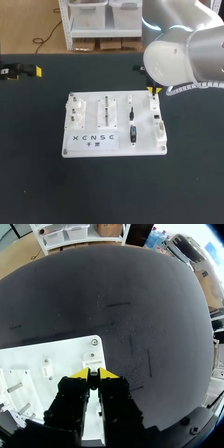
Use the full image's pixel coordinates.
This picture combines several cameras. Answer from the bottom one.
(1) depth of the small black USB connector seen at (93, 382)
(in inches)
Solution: approx. 3.7in
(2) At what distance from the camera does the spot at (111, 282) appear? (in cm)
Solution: approx. 17.0cm
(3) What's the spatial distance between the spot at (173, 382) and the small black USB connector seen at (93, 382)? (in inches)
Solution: approx. 8.1in
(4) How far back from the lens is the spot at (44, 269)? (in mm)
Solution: approx. 145mm
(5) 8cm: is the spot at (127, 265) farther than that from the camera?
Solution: yes
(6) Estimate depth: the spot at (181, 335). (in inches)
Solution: approx. 7.7in
